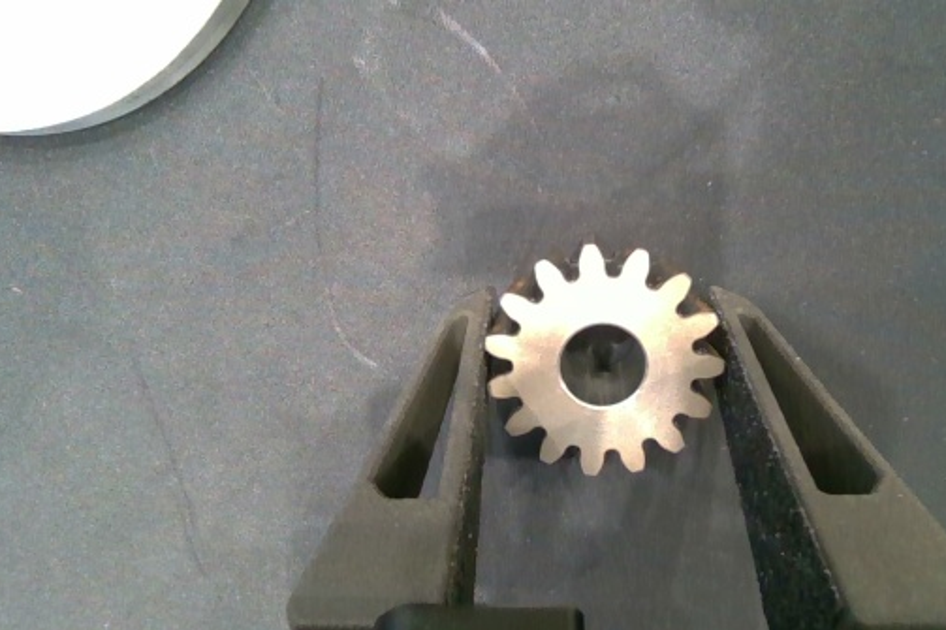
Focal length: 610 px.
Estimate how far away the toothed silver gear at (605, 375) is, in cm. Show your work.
Actual size ~ 3.5 cm
Opposite edges: (595, 246), (612, 450)
Size in the image = sqrt((612 - 595)**2 + (450 - 246)**2) = 205 px
Depth = focal length * actual size / size in the image = 610 * 3.5 / 205 = 10.4 cm
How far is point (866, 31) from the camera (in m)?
0.112
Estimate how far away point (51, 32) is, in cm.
11.8
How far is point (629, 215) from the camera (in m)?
0.123
